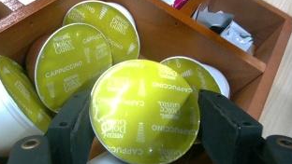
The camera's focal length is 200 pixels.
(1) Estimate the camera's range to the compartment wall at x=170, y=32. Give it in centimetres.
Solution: roughly 13.8 centimetres
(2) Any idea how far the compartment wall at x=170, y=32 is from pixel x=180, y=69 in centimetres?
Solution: roughly 3.1 centimetres
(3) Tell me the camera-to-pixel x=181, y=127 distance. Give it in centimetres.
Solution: roughly 8.6 centimetres
